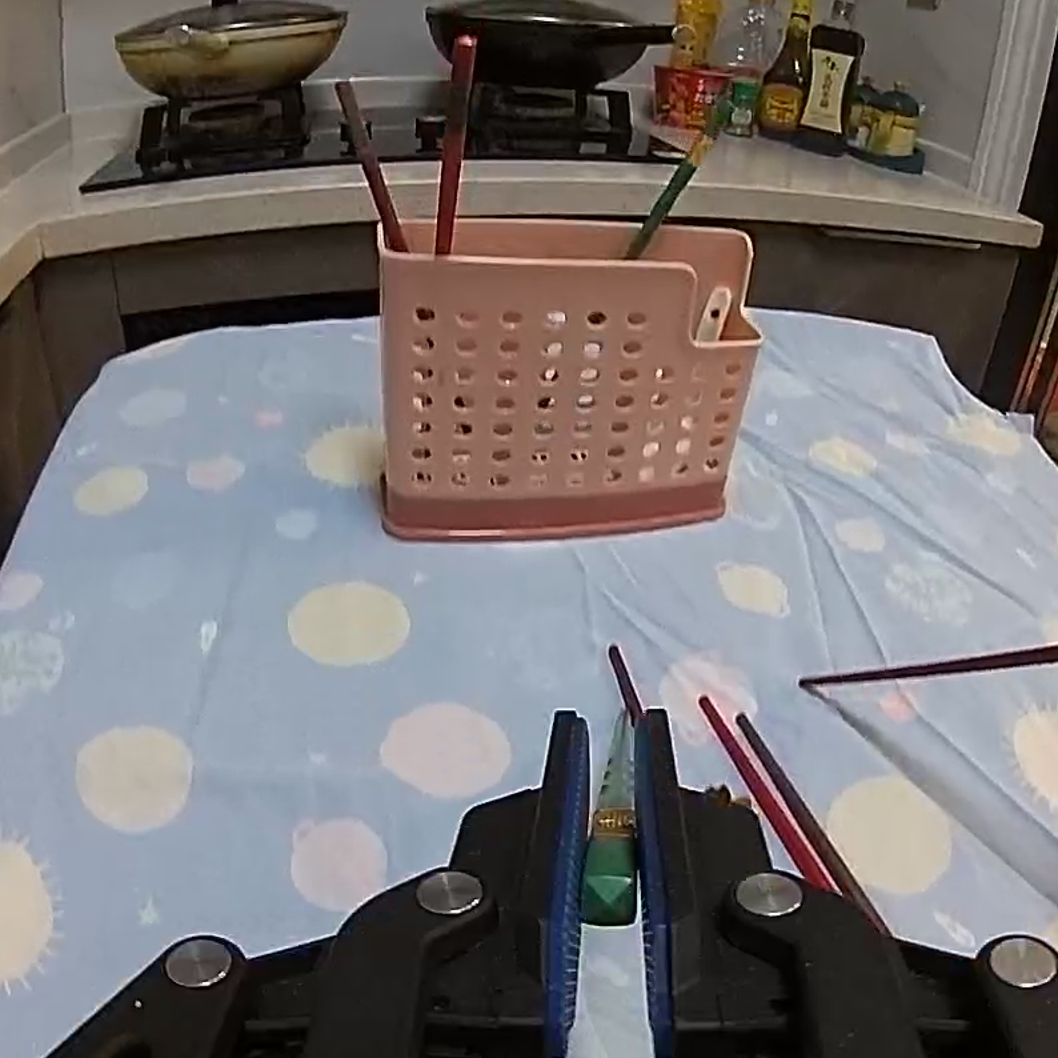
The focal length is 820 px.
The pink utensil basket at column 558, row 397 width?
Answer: approx. 7.0 inches
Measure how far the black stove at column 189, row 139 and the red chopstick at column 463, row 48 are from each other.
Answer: approx. 33.3 inches
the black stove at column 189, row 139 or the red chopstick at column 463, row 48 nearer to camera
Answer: the red chopstick
